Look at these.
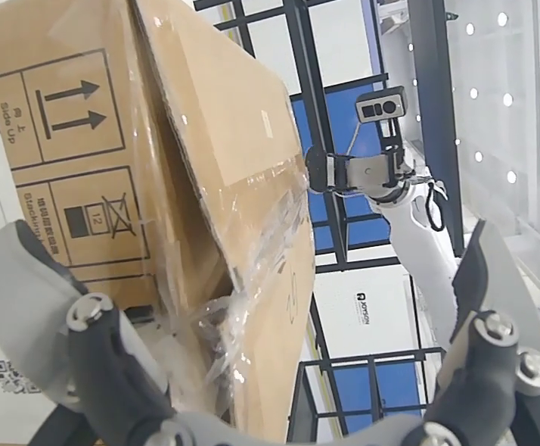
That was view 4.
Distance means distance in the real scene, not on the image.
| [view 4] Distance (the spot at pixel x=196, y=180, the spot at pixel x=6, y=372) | 5 inches |
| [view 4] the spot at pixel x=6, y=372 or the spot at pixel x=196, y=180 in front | The spot at pixel x=196, y=180 |
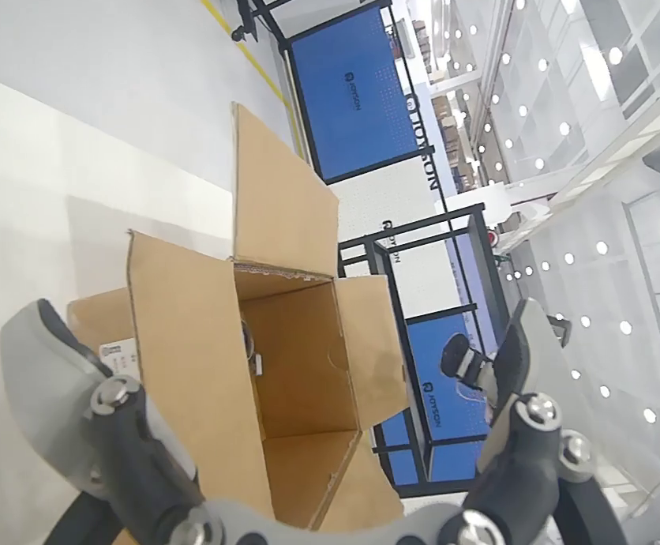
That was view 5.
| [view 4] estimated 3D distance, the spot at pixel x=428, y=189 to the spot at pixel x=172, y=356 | 18 inches |
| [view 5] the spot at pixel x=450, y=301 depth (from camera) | 119 inches |
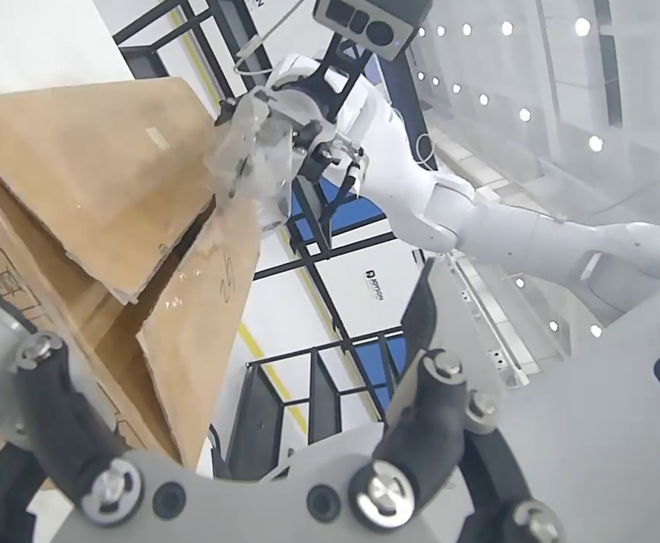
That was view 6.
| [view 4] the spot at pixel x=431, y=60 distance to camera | 33 inches |
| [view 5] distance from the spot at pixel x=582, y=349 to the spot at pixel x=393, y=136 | 171 inches |
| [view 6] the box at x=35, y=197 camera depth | 5 inches |
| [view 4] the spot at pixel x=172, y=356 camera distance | 5 inches |
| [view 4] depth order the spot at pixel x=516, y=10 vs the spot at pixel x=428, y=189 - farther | The spot at pixel x=516, y=10 |
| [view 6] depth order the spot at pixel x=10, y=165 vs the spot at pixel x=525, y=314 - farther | The spot at pixel x=525, y=314 |
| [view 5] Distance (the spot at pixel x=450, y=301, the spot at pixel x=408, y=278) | 15 inches |
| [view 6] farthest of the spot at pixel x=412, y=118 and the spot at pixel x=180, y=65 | The spot at pixel x=180, y=65 |
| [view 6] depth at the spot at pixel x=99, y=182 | 7 inches |
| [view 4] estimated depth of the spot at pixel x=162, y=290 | 5 inches |
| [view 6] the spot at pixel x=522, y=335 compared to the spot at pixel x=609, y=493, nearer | The spot at pixel x=609, y=493 |
